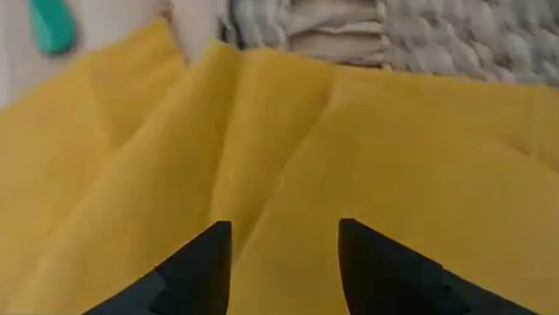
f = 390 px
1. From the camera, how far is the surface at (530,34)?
15.6 cm from the camera.
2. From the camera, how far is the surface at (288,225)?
15.0 cm from the camera.
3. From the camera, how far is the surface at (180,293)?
6.3 cm from the camera.
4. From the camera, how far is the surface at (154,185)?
14.8 cm from the camera.
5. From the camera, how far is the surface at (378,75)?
15.7 cm from the camera.
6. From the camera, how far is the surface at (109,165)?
15.3 cm from the camera.
